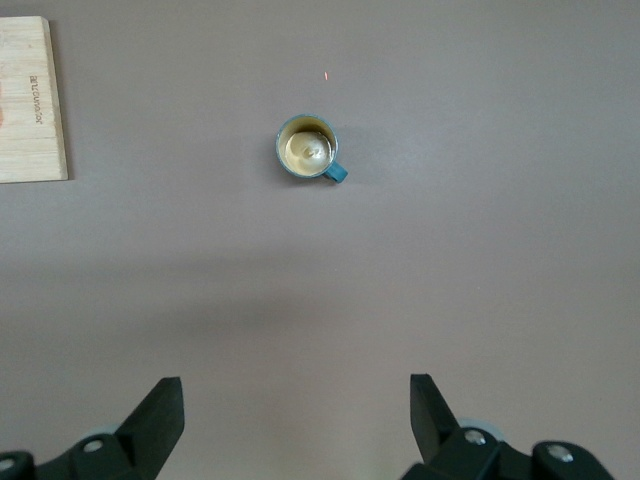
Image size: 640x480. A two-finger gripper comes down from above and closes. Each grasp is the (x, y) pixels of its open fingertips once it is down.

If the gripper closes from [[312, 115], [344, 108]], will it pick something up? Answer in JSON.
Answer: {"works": false, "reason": "finger_hits_object"}

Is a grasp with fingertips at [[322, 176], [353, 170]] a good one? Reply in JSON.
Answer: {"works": false, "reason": "finger_hits_object"}

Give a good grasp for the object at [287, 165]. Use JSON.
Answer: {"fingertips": [[323, 146], [343, 141]]}

